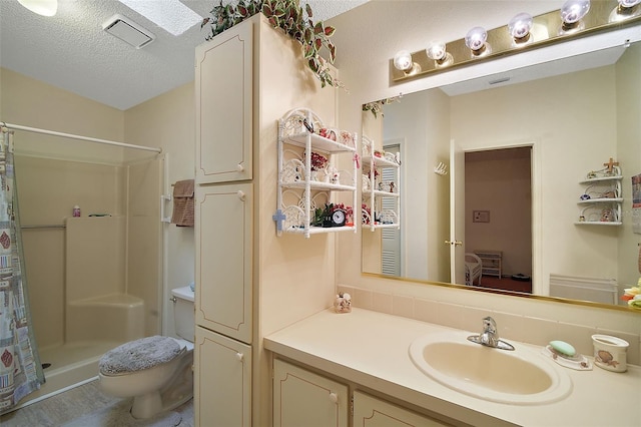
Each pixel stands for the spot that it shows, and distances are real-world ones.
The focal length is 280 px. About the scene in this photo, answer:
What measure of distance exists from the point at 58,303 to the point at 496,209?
362 centimetres

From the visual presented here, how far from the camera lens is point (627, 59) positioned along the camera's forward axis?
100cm

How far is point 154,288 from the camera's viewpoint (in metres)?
2.67

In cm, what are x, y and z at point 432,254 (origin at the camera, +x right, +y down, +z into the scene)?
(54, 20, 137)

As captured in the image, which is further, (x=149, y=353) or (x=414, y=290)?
(x=149, y=353)

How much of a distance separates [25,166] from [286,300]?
281 centimetres

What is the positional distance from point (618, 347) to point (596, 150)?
682 millimetres

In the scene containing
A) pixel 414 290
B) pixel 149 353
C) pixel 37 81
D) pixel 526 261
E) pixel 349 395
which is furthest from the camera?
pixel 37 81

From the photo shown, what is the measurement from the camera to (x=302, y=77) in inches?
54.9

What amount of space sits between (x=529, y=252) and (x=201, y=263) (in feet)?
4.86

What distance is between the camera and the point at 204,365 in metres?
1.39

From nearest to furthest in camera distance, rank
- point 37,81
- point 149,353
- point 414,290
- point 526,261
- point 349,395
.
point 349,395 → point 526,261 → point 414,290 → point 149,353 → point 37,81

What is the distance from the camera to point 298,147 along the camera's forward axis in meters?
1.37

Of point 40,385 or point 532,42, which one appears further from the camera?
point 40,385

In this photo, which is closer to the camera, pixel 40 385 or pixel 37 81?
pixel 40 385

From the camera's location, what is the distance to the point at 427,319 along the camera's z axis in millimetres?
1357

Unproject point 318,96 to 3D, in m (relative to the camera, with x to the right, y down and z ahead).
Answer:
(-0.01, -0.62, 1.50)

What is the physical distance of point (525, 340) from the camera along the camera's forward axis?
3.75 ft

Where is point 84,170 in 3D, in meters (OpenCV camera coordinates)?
(-2.40, -0.43, 2.86)

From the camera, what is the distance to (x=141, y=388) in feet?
5.71

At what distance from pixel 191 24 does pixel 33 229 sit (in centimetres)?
229

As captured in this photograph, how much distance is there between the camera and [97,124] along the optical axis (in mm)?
2906

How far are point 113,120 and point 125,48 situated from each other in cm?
120
